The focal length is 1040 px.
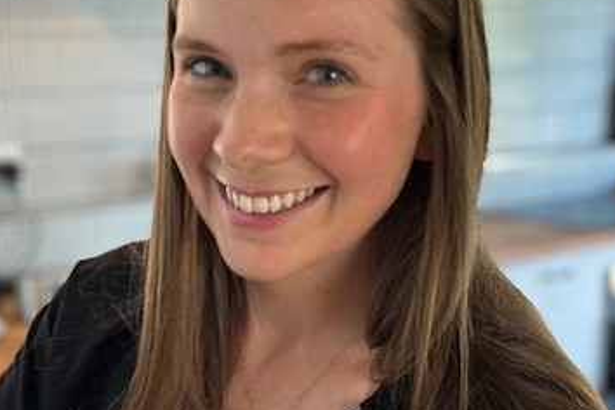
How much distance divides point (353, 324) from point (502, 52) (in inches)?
120

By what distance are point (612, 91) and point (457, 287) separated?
360 centimetres

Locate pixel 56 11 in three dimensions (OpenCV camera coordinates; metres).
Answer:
(-0.69, -0.53, 2.86)

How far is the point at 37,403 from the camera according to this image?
3.68 ft

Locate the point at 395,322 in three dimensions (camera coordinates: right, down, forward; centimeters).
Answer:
(9, 12, 105)

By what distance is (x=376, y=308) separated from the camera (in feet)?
3.52

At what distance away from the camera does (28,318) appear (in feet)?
7.64

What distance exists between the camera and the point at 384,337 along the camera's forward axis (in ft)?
3.45

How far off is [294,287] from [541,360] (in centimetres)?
27

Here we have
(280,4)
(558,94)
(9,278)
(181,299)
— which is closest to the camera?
(280,4)

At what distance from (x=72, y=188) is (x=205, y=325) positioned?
191cm

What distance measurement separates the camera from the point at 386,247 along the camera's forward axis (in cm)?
110

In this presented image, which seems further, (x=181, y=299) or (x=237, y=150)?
(x=181, y=299)

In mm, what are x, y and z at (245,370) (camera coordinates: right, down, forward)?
(-68, 181, 1127)

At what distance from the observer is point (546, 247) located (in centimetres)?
317

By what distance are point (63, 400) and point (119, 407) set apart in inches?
2.7

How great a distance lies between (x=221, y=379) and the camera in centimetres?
111

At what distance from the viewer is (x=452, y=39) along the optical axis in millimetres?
990

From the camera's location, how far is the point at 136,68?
3.02 meters

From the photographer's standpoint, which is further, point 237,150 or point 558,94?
point 558,94

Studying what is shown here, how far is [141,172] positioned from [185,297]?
2.01 meters

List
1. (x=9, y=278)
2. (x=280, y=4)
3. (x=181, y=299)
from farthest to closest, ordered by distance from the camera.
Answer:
(x=9, y=278) → (x=181, y=299) → (x=280, y=4)

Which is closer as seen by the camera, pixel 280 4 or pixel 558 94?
pixel 280 4
